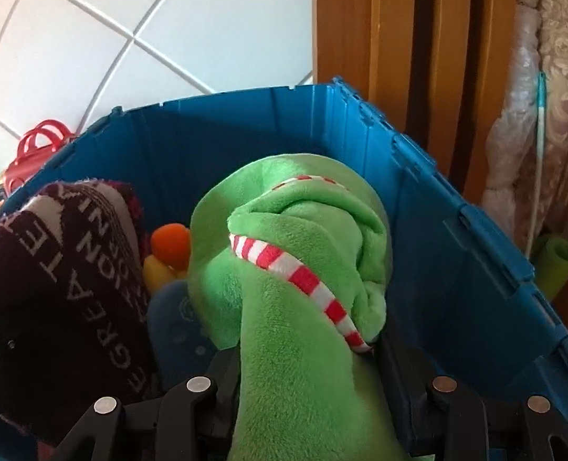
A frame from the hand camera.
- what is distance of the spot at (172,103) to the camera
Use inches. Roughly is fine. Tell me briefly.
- Roughly 20 inches.
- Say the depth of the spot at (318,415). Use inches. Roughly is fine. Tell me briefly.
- I'd estimate 3 inches.
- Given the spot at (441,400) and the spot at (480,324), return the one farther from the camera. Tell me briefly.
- Farther: the spot at (480,324)
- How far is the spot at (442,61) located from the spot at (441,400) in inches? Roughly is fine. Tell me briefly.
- ~29 inches
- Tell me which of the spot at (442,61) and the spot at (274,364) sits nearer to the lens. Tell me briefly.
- That would be the spot at (274,364).
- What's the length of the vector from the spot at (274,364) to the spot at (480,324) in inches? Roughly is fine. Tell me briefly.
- The distance is about 5 inches.
